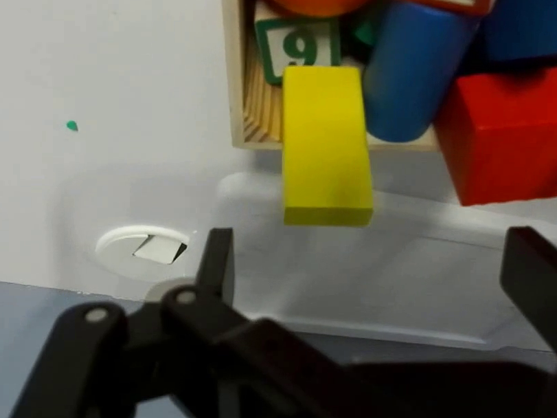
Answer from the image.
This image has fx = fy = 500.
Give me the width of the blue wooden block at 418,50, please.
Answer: About 1.1 inches.
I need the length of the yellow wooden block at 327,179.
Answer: About 2.3 inches.
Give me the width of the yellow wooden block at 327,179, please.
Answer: About 1.1 inches.
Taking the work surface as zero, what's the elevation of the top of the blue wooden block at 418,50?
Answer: About 2.7 inches.
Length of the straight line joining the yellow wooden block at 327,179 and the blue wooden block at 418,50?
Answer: About 1.9 inches.
